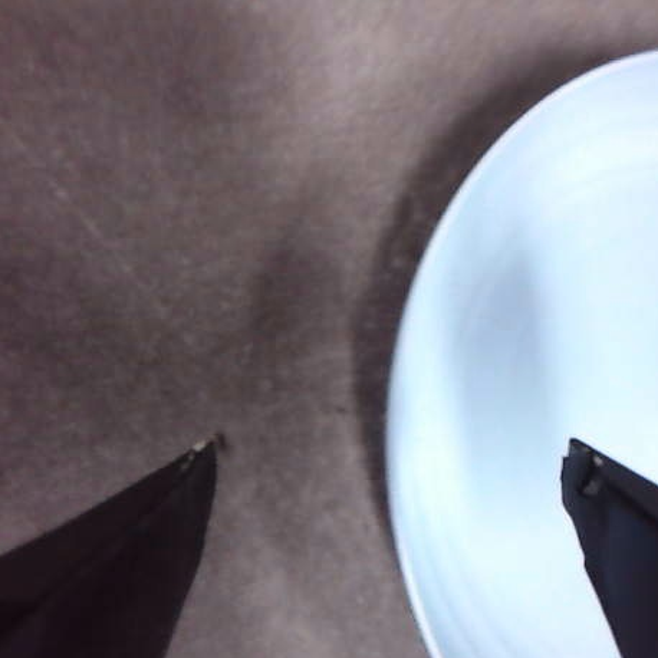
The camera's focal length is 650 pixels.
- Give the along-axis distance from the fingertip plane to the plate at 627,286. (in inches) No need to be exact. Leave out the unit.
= 3
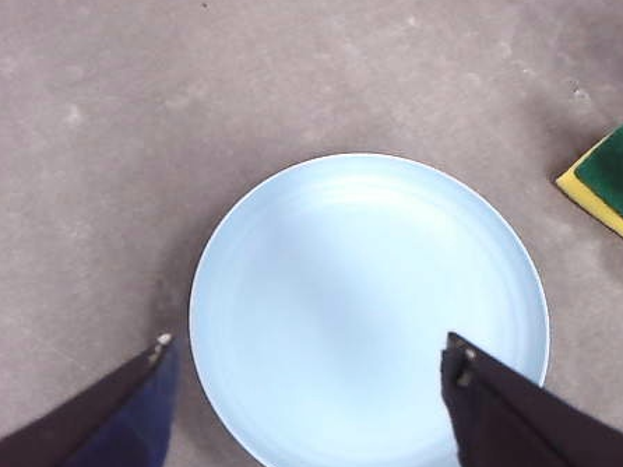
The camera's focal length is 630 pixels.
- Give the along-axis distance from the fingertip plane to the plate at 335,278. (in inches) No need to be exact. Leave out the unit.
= 10
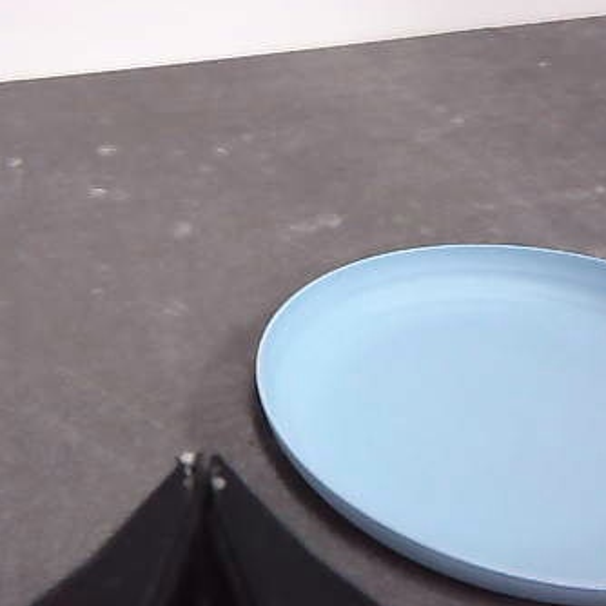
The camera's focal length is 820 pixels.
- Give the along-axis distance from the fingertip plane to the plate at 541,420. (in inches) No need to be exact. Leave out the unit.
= 7
